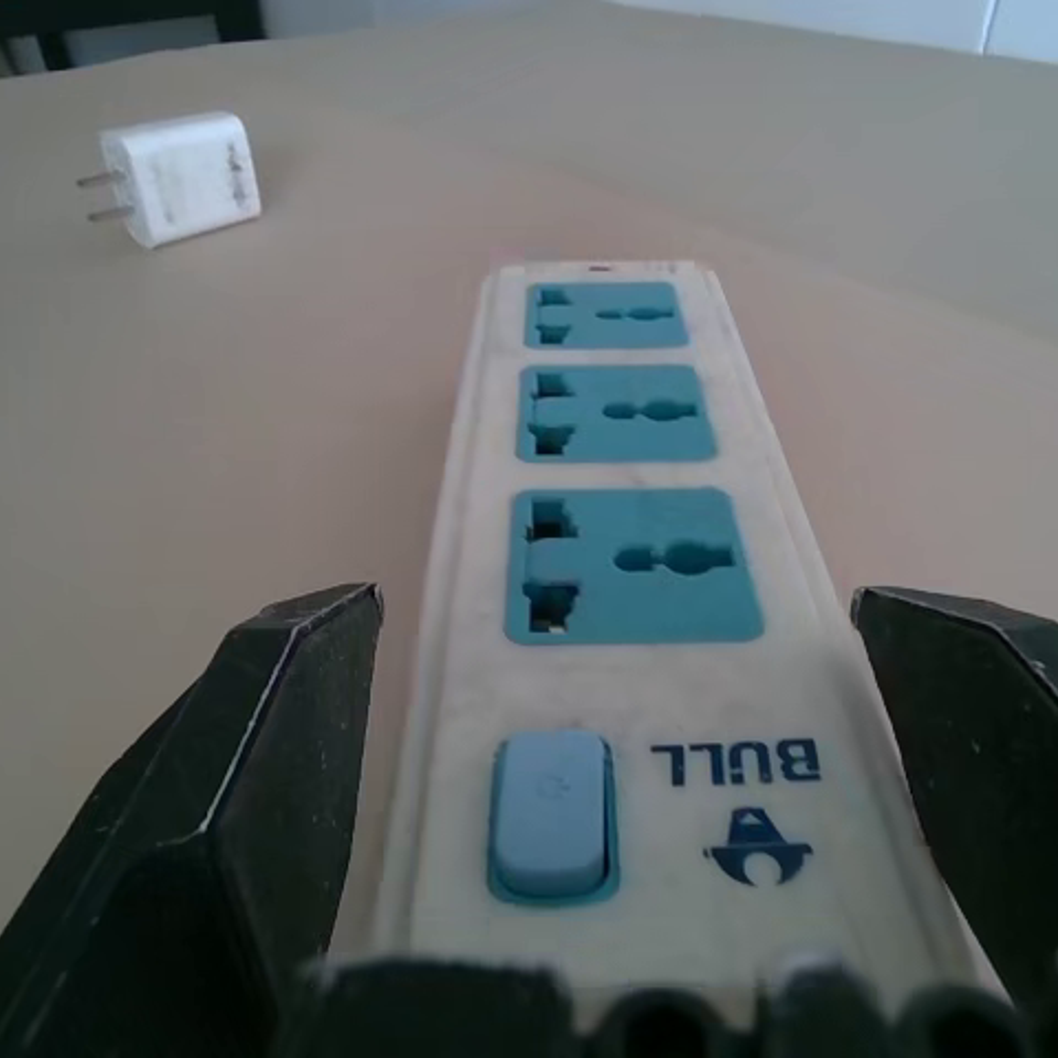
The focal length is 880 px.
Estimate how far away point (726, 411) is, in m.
0.146
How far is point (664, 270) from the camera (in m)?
0.190
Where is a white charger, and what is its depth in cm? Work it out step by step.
Location: (177, 181)
Edges: (155, 123), (179, 239)
Span in pixels = sqrt((179 - 155)^2 + (239 - 123)^2) = 118 px
Real span ≈ 4.0 cm
Distance = focal length * real span / span in pixels = 880 * 4.0 / 118 = 29.8 cm
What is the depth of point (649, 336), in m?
0.167
